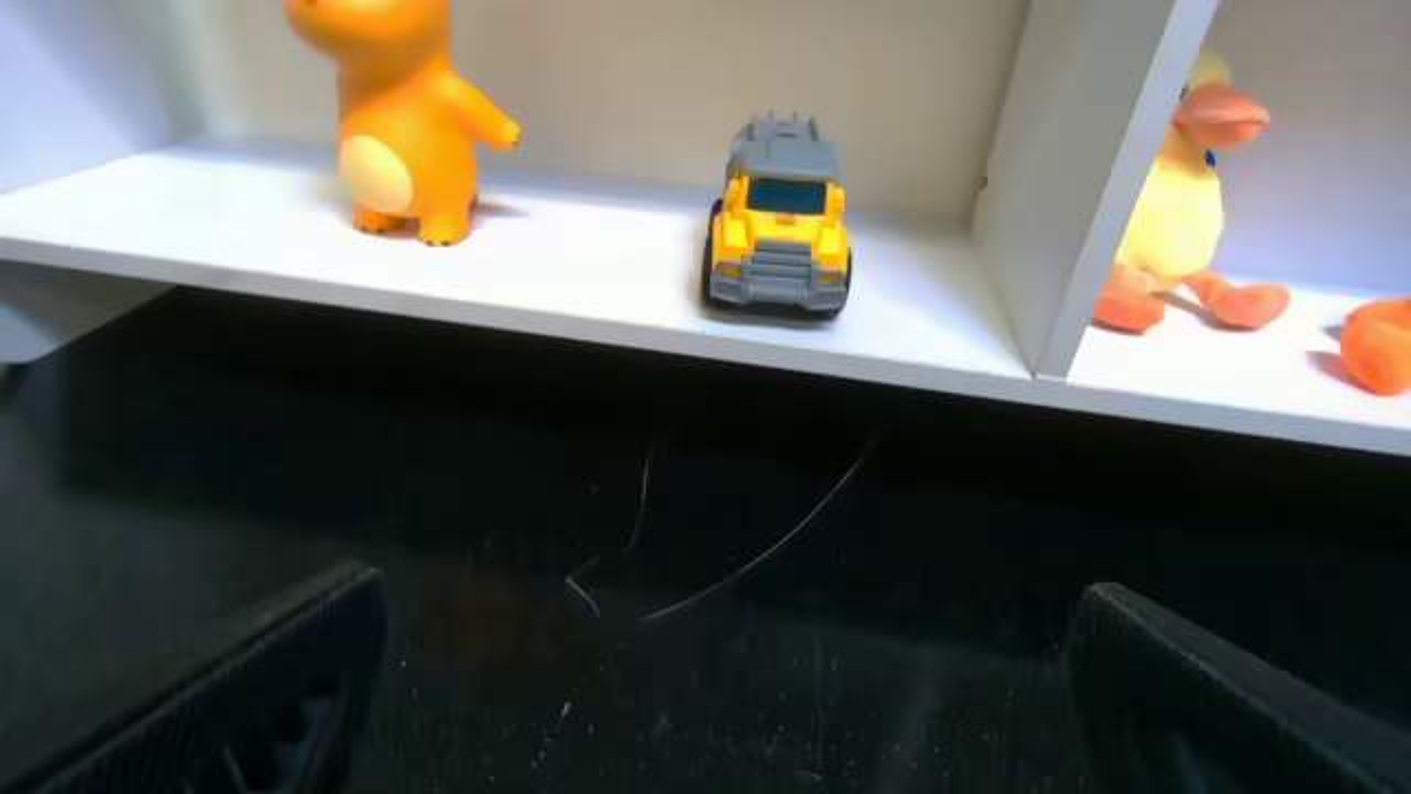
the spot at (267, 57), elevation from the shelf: 5 cm
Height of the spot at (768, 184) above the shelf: 6 cm
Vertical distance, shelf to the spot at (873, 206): 0 cm
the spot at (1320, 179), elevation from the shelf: 5 cm
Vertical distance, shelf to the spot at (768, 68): 7 cm
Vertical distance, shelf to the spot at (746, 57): 8 cm
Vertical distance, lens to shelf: 15 cm
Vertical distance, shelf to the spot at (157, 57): 5 cm
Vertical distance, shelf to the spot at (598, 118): 3 cm
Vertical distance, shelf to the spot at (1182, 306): 0 cm
